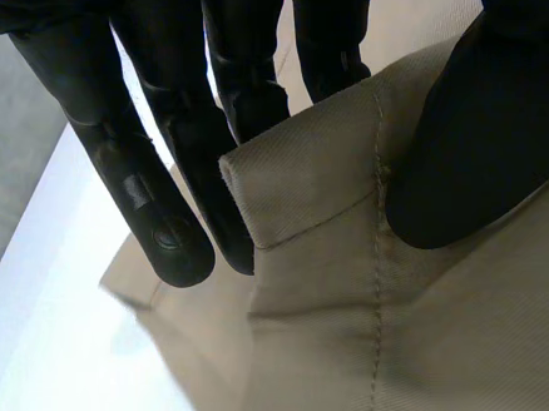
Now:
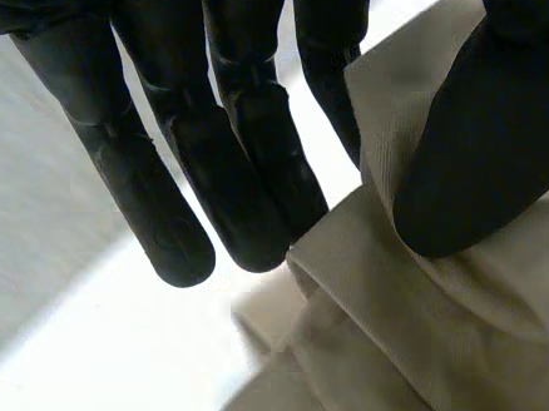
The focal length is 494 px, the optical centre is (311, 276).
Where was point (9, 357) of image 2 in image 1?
out of view
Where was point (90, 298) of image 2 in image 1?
out of view
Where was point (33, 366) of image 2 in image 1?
out of view
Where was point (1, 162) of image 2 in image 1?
out of view
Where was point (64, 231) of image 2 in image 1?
out of view
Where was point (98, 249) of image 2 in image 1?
out of view
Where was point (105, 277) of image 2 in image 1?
out of view
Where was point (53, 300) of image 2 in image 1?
out of view
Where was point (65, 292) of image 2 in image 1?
out of view
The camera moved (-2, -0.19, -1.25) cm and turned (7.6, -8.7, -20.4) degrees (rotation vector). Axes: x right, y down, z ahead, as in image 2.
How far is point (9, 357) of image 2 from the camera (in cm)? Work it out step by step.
Same point in image 1: out of view, so can't triangulate
Depth by eye ≈ 47.4 cm
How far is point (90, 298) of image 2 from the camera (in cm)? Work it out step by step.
Same point in image 1: out of view, so can't triangulate
Depth by eye ≈ 47.9 cm
